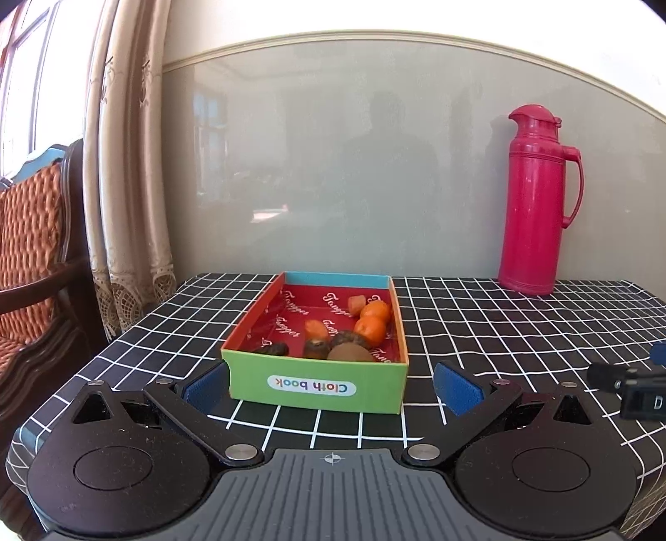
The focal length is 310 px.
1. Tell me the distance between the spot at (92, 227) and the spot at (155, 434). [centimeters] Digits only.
68.9
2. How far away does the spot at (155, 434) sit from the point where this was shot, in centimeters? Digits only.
6.0
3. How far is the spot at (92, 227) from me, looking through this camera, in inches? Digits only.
20.5
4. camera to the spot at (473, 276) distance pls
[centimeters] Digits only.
65.5
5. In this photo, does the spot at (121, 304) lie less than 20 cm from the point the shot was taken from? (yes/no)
no
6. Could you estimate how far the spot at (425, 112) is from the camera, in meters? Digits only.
0.554
